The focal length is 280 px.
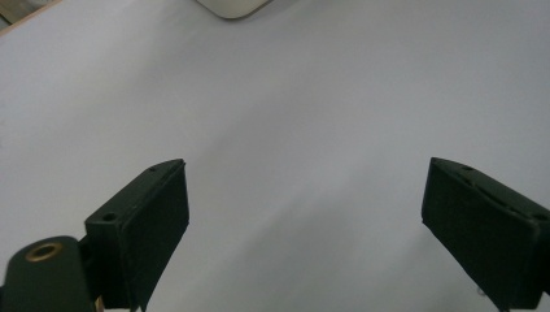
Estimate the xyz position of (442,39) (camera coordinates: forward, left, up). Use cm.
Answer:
(17.7, -10.8, 7.4)

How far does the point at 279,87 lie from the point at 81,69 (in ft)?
0.59

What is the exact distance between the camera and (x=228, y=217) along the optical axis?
0.15 m

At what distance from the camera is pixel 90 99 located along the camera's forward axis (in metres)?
0.21

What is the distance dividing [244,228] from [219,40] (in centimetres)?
15.0

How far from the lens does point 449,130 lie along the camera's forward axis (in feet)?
0.48

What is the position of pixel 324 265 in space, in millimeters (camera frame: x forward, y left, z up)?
(126, -23, -50)

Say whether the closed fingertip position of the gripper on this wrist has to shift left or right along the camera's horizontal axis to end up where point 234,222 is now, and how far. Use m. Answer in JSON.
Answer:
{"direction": "left", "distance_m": 0.031}

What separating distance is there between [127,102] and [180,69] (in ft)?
0.15

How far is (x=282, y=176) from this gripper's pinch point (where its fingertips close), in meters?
0.04

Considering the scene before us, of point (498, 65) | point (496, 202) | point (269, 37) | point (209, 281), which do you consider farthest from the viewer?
point (269, 37)

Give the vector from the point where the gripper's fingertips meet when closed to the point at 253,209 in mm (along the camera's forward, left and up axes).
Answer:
(33, 21, -22)

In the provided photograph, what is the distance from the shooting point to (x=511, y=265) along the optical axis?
0.07 metres

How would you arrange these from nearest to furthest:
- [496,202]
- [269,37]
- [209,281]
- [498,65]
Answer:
[496,202] < [209,281] < [498,65] < [269,37]

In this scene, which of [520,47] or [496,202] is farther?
[520,47]

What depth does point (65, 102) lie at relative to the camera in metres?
0.22

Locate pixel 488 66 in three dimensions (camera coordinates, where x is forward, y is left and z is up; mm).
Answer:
(161, -124, 51)

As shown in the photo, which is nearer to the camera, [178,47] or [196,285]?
[196,285]

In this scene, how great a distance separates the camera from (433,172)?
8.8cm

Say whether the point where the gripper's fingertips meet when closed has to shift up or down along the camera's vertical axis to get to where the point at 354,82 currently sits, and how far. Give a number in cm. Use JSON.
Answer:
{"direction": "up", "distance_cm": 5.2}

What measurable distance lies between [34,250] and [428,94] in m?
0.18

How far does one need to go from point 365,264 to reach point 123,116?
0.18 m

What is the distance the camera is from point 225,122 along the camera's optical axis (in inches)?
7.01

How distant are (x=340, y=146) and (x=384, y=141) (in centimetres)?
2.3

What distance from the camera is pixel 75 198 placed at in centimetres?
17.2

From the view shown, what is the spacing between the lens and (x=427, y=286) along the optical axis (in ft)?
0.38

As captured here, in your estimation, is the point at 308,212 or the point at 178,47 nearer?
the point at 308,212
